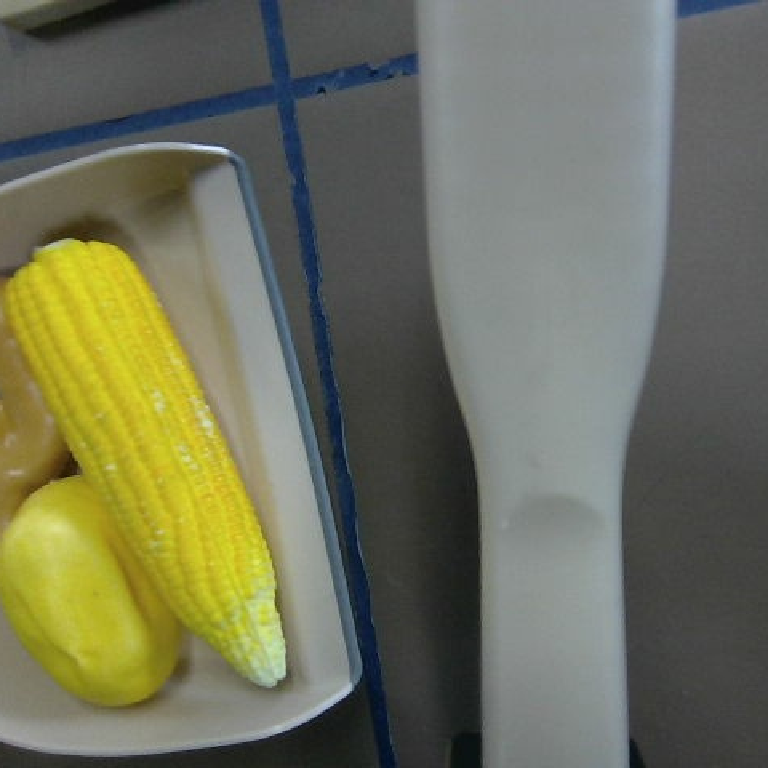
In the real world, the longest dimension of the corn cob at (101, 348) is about 8 inches.
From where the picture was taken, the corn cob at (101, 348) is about 12 inches away.
